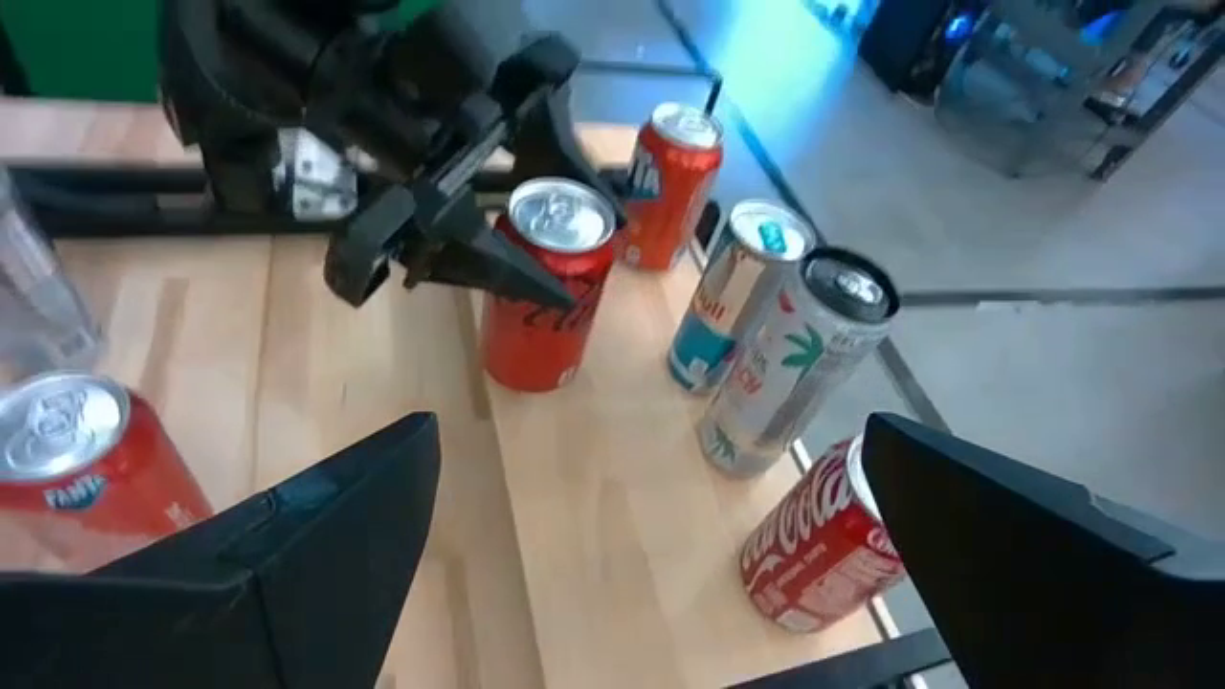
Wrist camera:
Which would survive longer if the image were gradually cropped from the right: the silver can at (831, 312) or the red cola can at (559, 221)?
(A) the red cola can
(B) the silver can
A
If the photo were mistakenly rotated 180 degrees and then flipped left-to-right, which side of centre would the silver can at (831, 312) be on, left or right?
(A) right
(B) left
A
